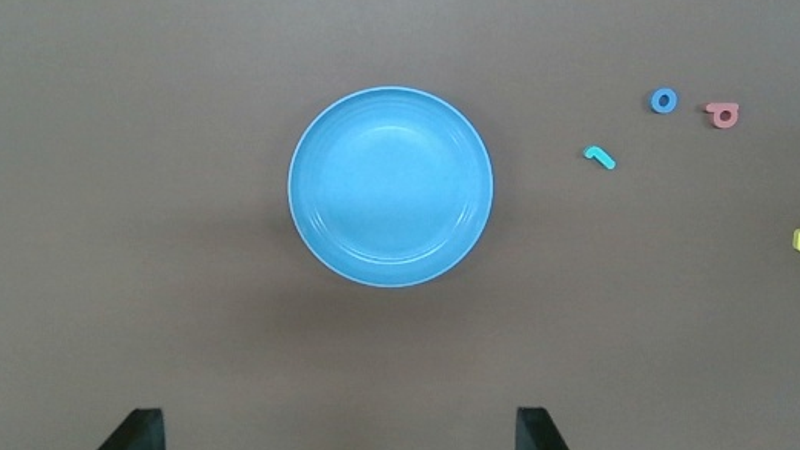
Input: What's the blue plate's width (cm)? A rough figure will do.
Output: 20 cm.
Input: What's the z-distance of the blue plate from the camera (cm)? A rough figure will do.
Output: 59 cm.
